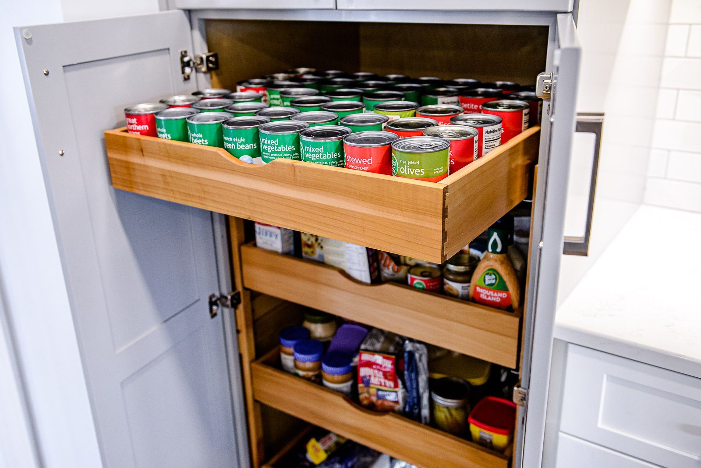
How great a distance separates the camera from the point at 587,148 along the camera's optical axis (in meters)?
1.03

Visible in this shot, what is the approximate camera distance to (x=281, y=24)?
1552 millimetres

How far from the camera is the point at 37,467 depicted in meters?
1.35

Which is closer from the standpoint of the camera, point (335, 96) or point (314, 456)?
point (335, 96)

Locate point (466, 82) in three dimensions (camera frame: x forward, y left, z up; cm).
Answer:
(134, -26, 34)

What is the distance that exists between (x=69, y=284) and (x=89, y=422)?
31 centimetres

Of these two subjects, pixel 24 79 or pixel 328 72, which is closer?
pixel 24 79

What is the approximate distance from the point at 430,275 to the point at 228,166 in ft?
1.63

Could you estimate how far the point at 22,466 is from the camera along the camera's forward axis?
4.45 feet

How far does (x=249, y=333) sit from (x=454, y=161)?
849mm

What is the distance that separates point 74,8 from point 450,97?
2.42 feet

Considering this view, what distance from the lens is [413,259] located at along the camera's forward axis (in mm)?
1300

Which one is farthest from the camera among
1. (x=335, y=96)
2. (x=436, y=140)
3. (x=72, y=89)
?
(x=335, y=96)

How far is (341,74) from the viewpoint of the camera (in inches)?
58.5

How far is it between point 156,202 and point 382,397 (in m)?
0.68

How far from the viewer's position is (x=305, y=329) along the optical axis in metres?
1.61

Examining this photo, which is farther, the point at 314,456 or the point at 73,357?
the point at 314,456

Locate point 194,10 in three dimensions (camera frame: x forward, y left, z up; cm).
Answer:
(126, 33, 48)

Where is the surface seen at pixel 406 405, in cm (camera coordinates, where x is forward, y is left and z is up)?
(138, -13, -40)

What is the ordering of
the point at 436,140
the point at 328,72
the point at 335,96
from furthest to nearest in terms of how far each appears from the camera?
the point at 328,72 → the point at 335,96 → the point at 436,140

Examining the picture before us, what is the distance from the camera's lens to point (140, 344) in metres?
1.28

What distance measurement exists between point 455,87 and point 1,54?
881 millimetres

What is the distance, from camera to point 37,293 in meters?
1.18
